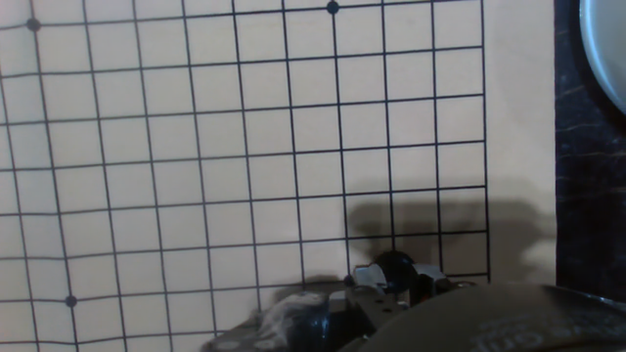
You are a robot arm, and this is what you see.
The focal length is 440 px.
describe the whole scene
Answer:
A pale sheet or board printed with a black line grid and a few dots fills most of the view. A dark gripper comes in from the bottom edge, with something black and rounded near its tips, and casts a shadow on the grid. On the right there's a dark, marble-like surface and part of a pale, round-rimmed object in the top corner.
Checking: how far is the spot at pixel <424, 79> from the point near <393, 263>? Reply in plain English.
Answer:
roughly 9.2 cm
If you measured straight from the spot at pixel <18, 245> to the spot at pixel <462, 105> with a ruler, what would you get? Reply in plain English.
Answer:
Approximately 23.6 cm.
Estimate depth: the point near <393, 263>. Reply in plain English.
Answer:
It's roughly 21.9 cm from the lens.
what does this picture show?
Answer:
A wrist camera view of a gripper low over a pale board marked with a black grid, next to a dark surface.
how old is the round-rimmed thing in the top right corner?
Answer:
Can't tell its age from a photo.
